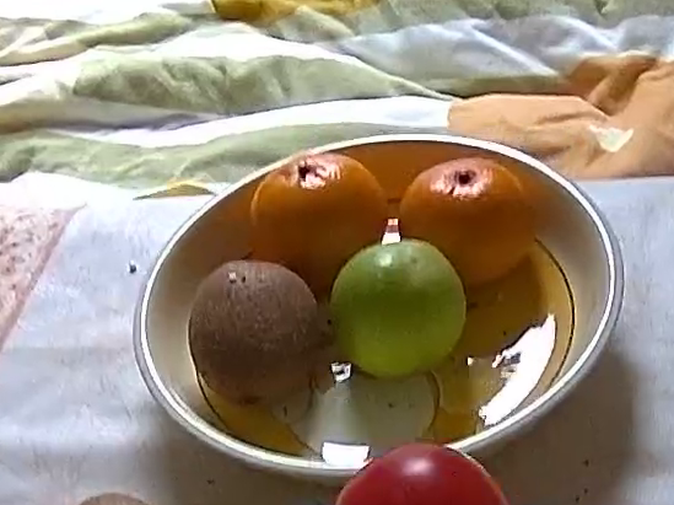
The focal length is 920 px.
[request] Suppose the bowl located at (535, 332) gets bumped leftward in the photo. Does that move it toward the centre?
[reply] yes
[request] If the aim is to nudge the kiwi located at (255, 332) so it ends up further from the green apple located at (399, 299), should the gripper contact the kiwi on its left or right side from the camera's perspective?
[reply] right
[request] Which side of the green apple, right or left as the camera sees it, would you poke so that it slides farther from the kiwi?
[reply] left
